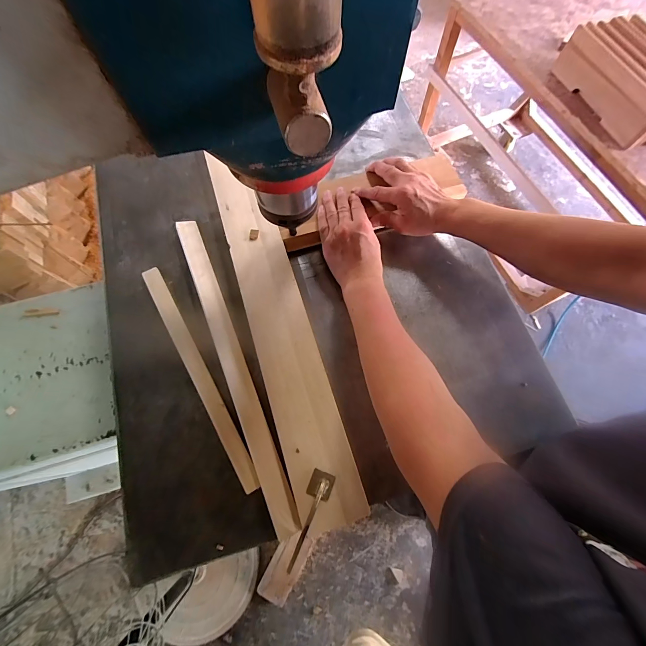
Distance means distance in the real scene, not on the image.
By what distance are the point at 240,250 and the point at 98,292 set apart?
50.6cm

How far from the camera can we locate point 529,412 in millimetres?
413

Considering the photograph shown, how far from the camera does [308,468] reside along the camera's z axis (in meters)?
0.358

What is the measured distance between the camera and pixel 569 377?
129.6 cm

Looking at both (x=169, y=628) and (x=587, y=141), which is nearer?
(x=587, y=141)

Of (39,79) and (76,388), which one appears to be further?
(76,388)

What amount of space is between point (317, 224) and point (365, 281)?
13.0 centimetres

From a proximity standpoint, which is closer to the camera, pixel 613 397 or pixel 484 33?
pixel 484 33

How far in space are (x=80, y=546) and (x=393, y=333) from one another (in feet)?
4.847

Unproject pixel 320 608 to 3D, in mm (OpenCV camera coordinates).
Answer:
(-8, 1060, 1089)

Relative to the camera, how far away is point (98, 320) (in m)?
0.714

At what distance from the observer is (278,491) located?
1.195 ft

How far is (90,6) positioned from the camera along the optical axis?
0.485 ft

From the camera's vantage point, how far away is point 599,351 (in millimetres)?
1306

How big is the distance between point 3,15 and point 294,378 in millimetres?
349

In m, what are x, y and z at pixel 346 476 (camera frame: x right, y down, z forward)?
(0.029, 0.185, 0.358)

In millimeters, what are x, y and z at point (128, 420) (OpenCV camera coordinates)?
(-251, 128, 392)

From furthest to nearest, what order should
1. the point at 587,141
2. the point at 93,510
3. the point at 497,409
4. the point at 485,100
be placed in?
the point at 485,100 > the point at 93,510 > the point at 587,141 > the point at 497,409

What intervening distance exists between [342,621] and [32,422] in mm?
1198

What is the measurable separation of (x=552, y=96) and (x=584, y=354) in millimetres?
1048

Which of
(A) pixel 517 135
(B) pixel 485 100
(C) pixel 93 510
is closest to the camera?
(C) pixel 93 510

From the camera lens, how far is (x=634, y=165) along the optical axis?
728mm

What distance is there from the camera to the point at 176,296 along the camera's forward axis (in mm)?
464
